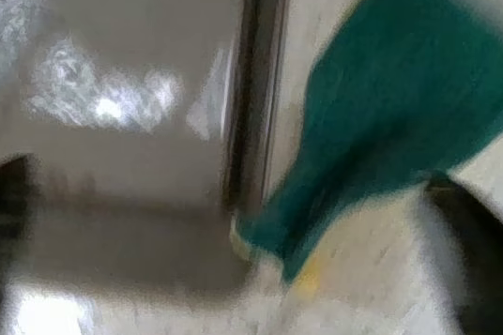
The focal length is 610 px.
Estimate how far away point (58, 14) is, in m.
0.212
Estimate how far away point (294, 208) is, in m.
0.203
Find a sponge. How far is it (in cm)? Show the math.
Location: (395, 103)
Edge pixels: (281, 265), (481, 10)
Size in the image = √((481 - 281)² + (265 - 10)²) = 324 px
True size ≈ 10.1 cm
Distance = focal length × true size / size in the image = 610 × 10.1 / 324 = 19.0 cm
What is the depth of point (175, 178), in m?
0.217
